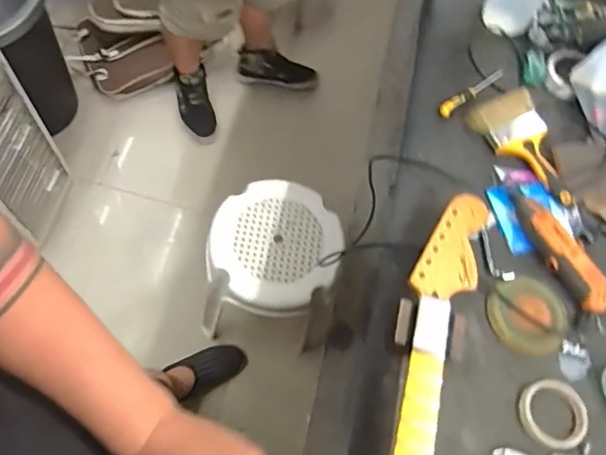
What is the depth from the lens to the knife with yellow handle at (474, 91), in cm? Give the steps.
Edge pixels: (438, 115), (501, 70)
True size parallel to the image plane ≈ 14.4 cm
Apparent size = sqrt((501 - 438)^2 + (115 - 70)^2) = 77 px
Focal length ≈ 500 px
Distance from the camera = focal length * true size / apparent size = 500 * 14.4 / 77 = 93.5 cm
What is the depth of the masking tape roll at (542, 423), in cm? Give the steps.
Edge pixels: (516, 415), (588, 415)
True size parallel to the image plane ≈ 10.1 cm
Apparent size = 588 - 516 = 72 px
Distance from the camera = focal length * true size / apparent size = 500 * 10.1 / 72 = 70.1 cm
